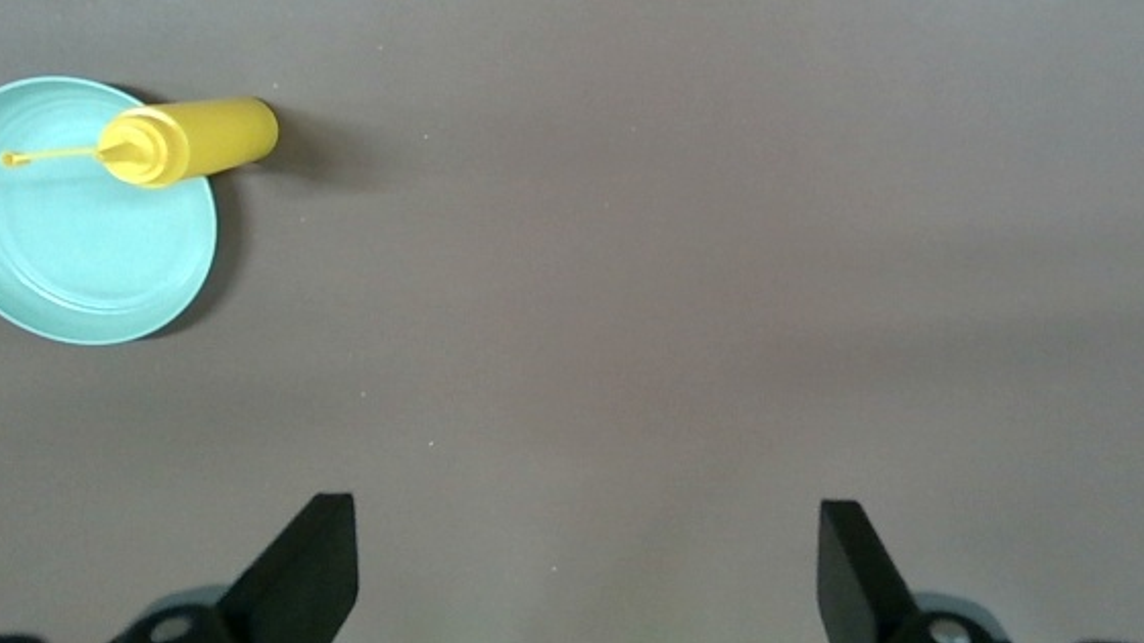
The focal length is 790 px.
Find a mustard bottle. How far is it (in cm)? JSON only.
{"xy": [195, 143], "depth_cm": 46.3}
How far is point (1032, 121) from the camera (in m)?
0.605
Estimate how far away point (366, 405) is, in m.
0.634
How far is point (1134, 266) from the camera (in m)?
0.633
